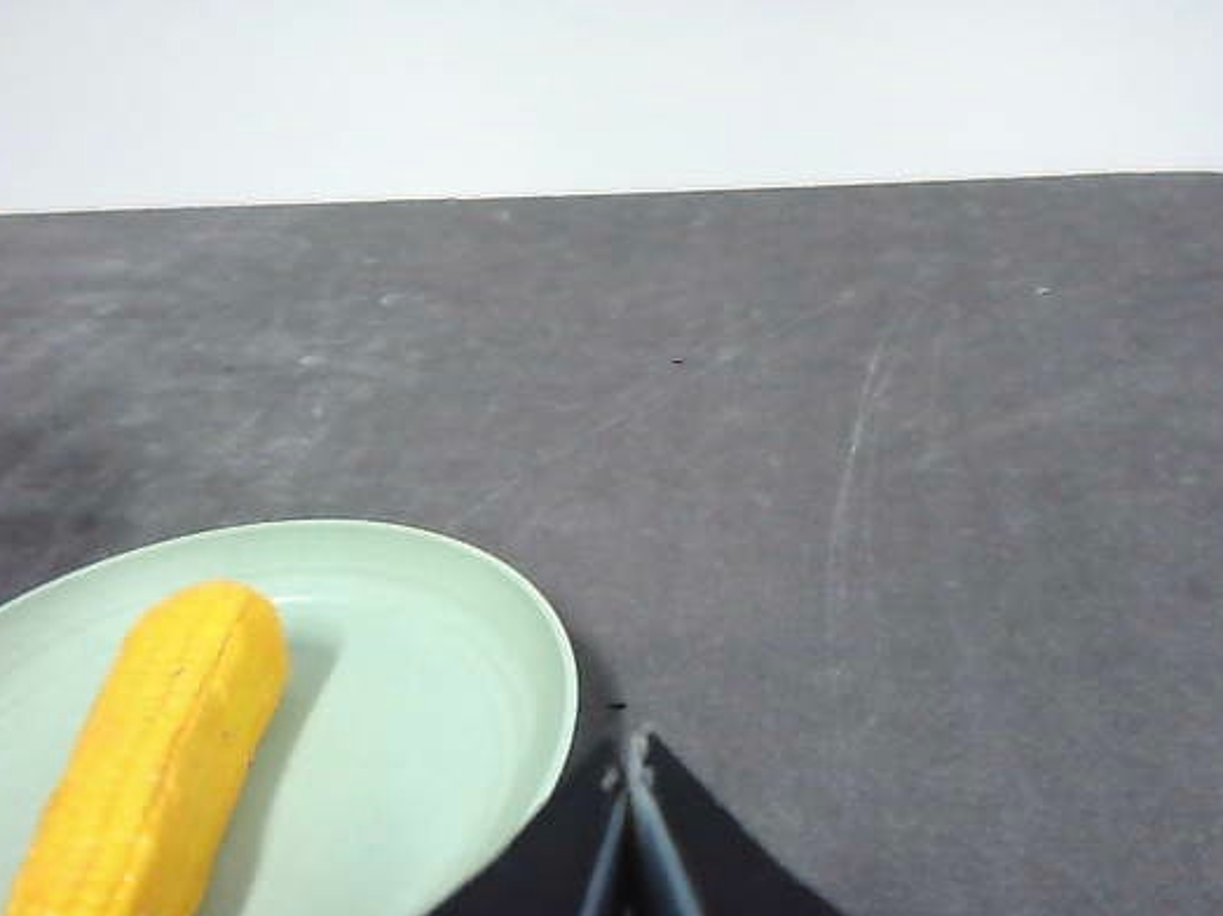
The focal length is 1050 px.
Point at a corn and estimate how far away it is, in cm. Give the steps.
Location: (113, 877)
Edge pixels: (69, 765), (223, 828)
Span in the image = √((223 − 69)² + (828 − 765)²) = 166 px
True span ≈ 3.8 cm
Depth = focal length × true span ÷ span in the image = 1050 × 3.8 ÷ 166 = 24.0 cm
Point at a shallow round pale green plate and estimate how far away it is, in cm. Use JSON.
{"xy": [415, 743], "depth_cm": 30.0}
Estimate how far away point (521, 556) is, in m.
0.382
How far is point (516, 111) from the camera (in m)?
0.728
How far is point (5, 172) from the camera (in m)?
0.777
